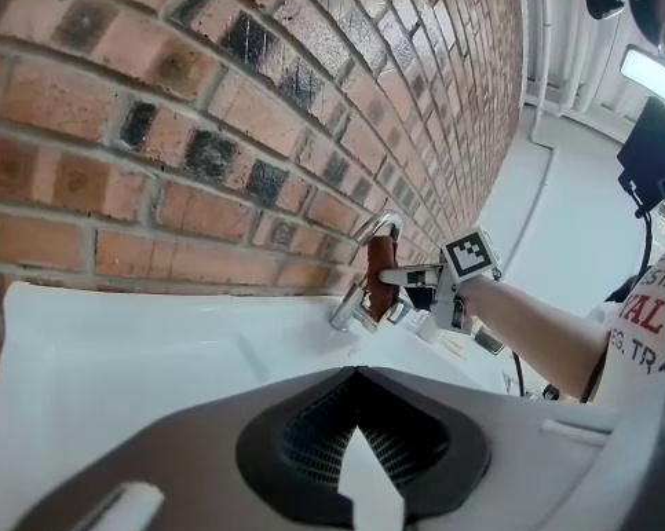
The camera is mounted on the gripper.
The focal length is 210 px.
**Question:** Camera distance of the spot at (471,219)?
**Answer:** 1.196 meters

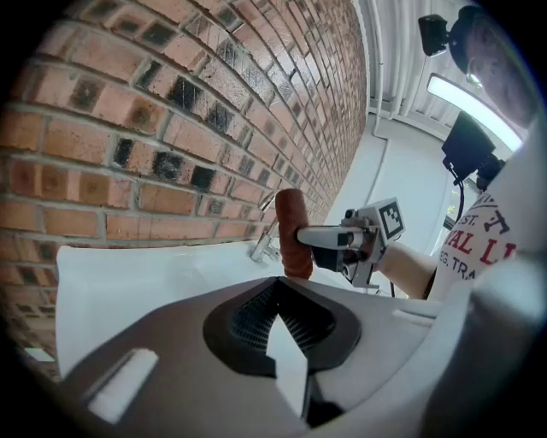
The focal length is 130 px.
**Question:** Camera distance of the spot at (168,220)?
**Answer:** 0.218 meters

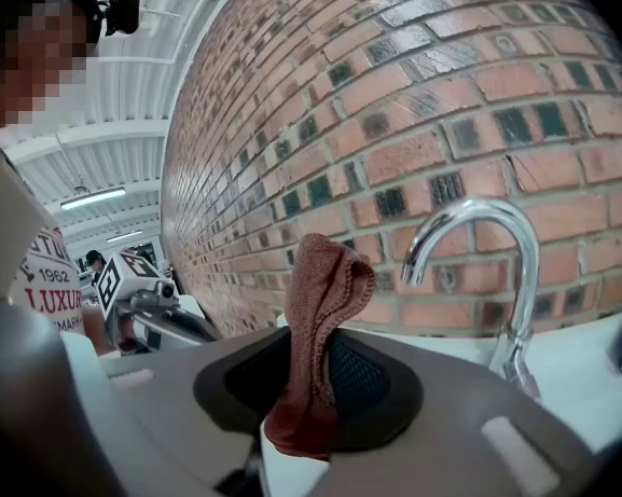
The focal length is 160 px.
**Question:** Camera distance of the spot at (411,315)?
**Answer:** 0.241 meters

